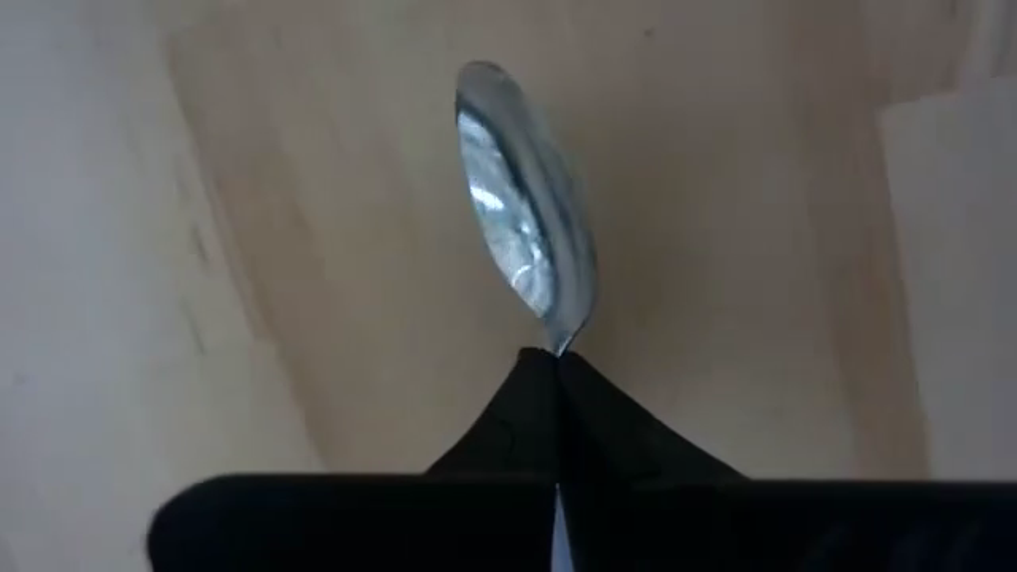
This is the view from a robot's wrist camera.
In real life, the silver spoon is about 5.7 centimeters long.
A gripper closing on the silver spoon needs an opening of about 2.0 centimeters.
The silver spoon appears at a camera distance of 9.8 centimeters.
